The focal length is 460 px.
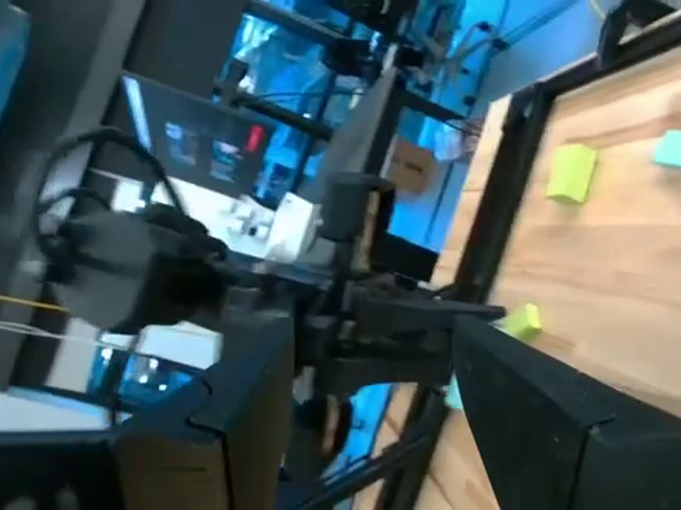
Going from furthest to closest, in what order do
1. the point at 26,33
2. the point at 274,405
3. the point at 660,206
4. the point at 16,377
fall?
the point at 16,377 > the point at 26,33 > the point at 660,206 > the point at 274,405

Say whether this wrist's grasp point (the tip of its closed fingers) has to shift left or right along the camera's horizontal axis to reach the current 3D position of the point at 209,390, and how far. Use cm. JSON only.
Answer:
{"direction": "left", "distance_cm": 2.9}

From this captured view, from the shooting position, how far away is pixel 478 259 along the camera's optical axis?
650 millimetres

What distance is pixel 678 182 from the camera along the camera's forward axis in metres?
0.405

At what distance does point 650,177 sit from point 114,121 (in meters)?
3.239

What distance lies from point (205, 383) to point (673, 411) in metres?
0.394

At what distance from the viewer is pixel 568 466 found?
63 mm

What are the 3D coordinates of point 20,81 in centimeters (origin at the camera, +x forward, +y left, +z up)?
(284.2, 201.0, 109.0)

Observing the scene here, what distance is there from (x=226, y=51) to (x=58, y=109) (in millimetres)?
1168

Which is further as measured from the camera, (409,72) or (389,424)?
(409,72)

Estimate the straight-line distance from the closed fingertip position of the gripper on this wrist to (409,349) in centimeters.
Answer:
17.0

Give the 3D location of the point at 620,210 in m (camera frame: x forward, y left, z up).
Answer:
(0.457, -0.277, 0.044)

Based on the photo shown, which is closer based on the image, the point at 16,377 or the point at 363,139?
the point at 363,139

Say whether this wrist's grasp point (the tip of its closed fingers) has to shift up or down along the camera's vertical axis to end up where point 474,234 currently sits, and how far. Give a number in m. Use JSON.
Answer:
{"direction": "up", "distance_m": 0.049}

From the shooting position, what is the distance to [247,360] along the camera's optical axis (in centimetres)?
8.1

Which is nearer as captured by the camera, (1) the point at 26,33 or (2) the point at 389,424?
(2) the point at 389,424

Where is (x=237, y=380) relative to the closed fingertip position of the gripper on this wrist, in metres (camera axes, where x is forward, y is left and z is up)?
(-0.036, 0.026, -0.001)

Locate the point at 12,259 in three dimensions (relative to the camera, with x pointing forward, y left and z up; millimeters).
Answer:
(2933, 2132, -33)

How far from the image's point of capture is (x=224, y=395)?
6.8 centimetres

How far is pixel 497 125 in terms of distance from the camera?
2.461 feet

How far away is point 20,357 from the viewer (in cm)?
303.6

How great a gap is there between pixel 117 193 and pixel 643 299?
10.797 feet

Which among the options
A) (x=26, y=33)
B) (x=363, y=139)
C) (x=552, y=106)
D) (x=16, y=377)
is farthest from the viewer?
(x=16, y=377)

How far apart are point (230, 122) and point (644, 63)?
76.2 centimetres

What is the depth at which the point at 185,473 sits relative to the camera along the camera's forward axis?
4.6 centimetres

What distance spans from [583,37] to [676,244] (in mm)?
2309

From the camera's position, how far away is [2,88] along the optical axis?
8.644 feet
